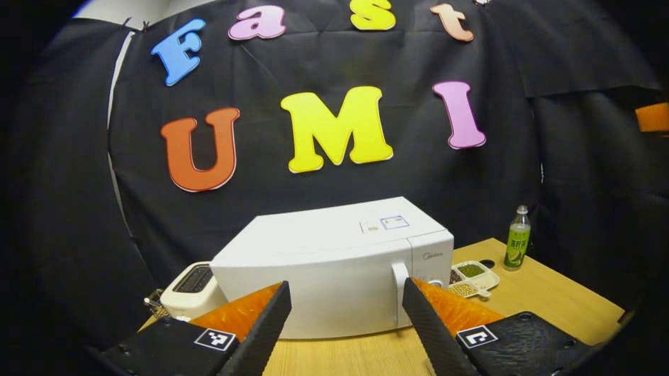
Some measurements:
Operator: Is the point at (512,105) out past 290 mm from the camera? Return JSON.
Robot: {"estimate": true}
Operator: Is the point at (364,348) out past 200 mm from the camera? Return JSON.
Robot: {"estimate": true}
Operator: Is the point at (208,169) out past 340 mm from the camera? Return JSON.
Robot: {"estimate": true}
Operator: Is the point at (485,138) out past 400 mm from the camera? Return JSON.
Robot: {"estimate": true}
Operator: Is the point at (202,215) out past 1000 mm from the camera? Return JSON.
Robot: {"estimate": false}
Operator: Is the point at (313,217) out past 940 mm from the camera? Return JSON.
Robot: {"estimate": false}
